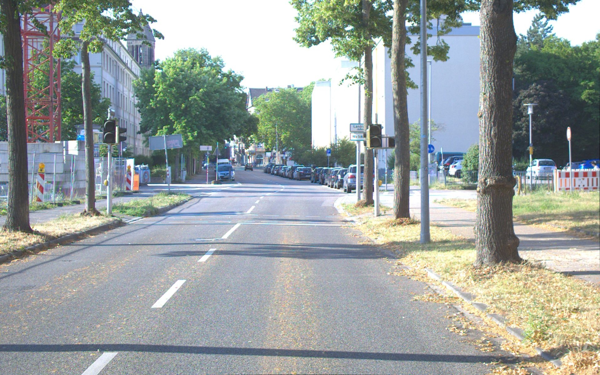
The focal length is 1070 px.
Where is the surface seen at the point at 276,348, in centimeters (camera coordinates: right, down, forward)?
(-19, 141, 922)

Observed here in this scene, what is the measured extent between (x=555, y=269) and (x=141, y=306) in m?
6.26

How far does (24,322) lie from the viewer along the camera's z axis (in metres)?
10.9

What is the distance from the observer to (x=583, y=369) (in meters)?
7.85

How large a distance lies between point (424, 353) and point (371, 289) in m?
4.88

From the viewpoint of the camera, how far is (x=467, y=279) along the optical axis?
14027mm

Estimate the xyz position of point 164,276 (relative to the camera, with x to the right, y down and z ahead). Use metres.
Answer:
(-1.92, 1.32, 15.36)

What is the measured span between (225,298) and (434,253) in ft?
21.8

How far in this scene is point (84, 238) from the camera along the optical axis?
78.9ft

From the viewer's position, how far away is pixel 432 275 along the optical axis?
15.7m

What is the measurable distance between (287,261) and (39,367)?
389 inches

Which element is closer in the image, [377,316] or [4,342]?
[4,342]

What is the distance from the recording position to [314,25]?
3990 cm

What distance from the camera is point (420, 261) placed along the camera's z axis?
17.9 m

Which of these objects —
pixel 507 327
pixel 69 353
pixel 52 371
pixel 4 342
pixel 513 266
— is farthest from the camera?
pixel 513 266

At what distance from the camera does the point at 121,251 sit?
2054 centimetres

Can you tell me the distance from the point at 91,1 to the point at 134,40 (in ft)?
17.3

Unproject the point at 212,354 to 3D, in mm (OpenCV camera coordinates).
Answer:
(-713, 1406, 8889)

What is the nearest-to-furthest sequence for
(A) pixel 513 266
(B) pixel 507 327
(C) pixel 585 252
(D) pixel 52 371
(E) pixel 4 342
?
1. (D) pixel 52 371
2. (E) pixel 4 342
3. (B) pixel 507 327
4. (A) pixel 513 266
5. (C) pixel 585 252

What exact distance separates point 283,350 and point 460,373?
5.39 ft

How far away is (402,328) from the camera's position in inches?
415

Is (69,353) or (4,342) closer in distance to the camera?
(69,353)

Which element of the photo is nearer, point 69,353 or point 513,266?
point 69,353
